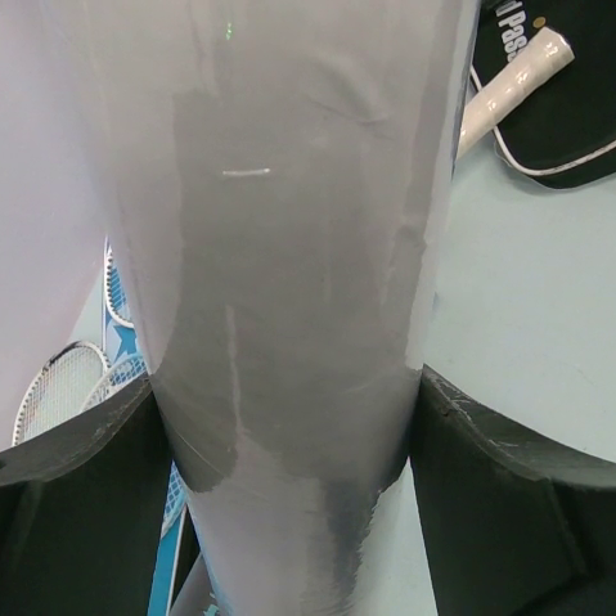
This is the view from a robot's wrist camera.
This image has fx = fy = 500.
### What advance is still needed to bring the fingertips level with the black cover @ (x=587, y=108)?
about 221 millimeters

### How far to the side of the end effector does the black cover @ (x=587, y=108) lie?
right by 186 millimeters

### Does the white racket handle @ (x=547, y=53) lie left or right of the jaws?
right

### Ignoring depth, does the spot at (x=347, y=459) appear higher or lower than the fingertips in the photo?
lower

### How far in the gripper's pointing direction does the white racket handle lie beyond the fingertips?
about 259 millimeters

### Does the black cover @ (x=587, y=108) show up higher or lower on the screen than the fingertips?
higher

